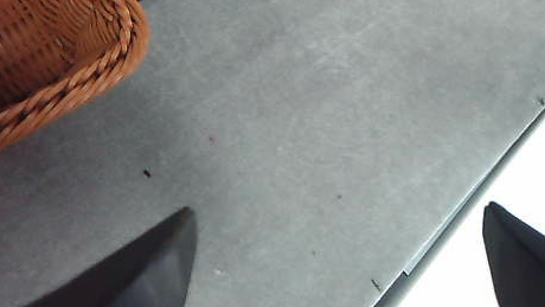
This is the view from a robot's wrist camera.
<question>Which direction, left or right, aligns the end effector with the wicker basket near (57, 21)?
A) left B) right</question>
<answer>A</answer>
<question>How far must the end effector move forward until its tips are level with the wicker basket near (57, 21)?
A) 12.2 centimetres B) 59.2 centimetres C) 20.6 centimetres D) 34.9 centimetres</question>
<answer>C</answer>
